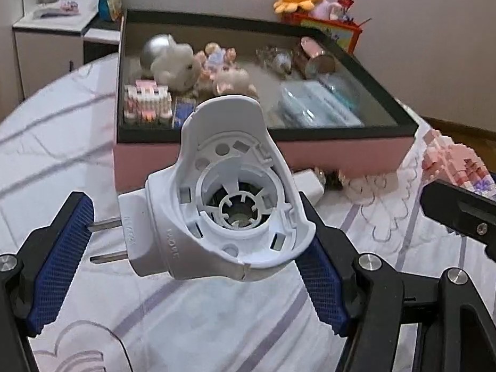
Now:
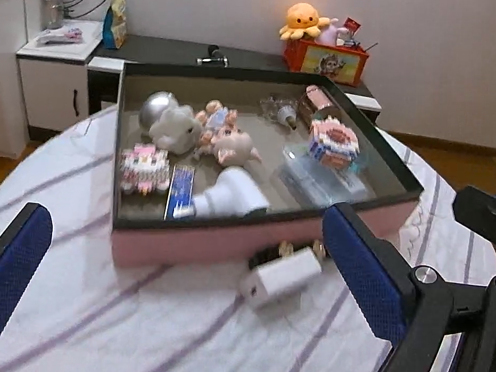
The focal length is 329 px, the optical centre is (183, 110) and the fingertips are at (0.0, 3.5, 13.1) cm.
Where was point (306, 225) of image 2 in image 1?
[305, 149]
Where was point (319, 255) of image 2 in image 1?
[320, 178]
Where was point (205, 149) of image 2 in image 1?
[204, 86]
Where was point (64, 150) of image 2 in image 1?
[67, 88]
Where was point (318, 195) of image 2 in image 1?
[314, 126]
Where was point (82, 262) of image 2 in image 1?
[83, 184]
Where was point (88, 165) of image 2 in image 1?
[90, 101]
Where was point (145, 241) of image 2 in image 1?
[147, 153]
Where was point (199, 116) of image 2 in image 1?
[198, 55]
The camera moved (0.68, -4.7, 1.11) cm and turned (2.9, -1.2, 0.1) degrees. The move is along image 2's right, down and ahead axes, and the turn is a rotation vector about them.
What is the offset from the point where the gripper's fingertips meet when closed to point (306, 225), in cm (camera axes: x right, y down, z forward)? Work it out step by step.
In image 1: (305, 149)
Lens distortion: too large to triangulate
Estimated depth ≈ 22.6 cm
Right of the camera ≈ 9.3 cm
Down from the camera ≈ 8.7 cm
From the fingertips = (right, down, depth) − fingertips = (9.3, 8.7, 22.6) − (0.0, 3.5, 13.1) = (9.3, 5.2, 9.5) cm
Would the fingertips close on that exact spot? no
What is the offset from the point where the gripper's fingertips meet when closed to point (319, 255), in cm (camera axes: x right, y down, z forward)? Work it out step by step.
In image 1: (320, 178)
Lens distortion: too large to triangulate
Estimated depth ≈ 23.5 cm
Right of the camera ≈ 11.1 cm
Down from the camera ≈ 11.9 cm
From the fingertips = (right, down, depth) − fingertips = (11.1, 11.9, 23.5) − (0.0, 3.5, 13.1) = (11.1, 8.4, 10.4) cm
Would the fingertips close on that exact spot? no
